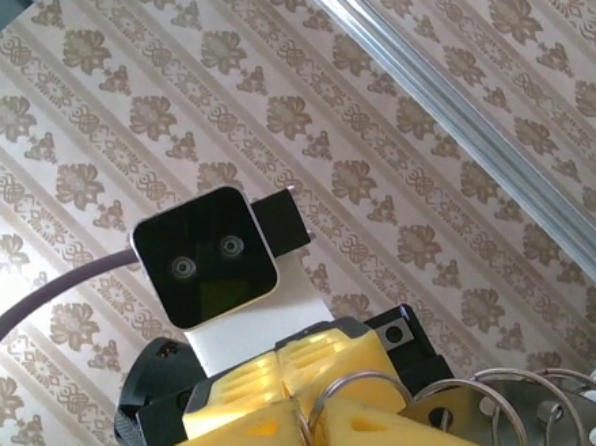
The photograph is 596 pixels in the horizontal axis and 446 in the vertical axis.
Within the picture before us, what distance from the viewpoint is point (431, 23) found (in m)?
0.693

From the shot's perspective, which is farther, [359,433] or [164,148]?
[164,148]

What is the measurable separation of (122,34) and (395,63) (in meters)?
0.401

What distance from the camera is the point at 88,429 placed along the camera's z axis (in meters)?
0.733

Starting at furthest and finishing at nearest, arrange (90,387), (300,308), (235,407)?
(90,387) → (300,308) → (235,407)

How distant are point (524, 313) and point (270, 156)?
0.447 m

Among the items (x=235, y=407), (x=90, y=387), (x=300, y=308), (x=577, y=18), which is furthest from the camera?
(x=90, y=387)

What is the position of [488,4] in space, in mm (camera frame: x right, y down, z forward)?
(212, -244, 583)

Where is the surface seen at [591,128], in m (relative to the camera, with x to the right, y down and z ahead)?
(0.344, -0.111, 0.610)

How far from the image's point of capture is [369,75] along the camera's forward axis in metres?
0.796

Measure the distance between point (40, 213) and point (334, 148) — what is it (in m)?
0.429

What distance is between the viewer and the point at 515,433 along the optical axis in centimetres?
16.8

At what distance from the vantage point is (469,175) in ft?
2.610

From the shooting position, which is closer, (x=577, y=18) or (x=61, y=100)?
(x=577, y=18)

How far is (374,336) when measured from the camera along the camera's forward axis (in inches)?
5.05

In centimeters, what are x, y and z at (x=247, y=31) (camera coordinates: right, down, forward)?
(-7.4, -28.4, 78.7)

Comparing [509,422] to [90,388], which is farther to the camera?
[90,388]

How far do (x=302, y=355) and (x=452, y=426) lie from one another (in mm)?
65

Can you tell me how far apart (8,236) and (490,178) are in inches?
27.64

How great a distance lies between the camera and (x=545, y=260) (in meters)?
0.795

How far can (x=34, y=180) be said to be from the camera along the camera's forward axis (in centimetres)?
74.7

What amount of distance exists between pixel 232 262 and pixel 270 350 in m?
0.034

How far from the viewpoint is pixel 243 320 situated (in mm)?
190
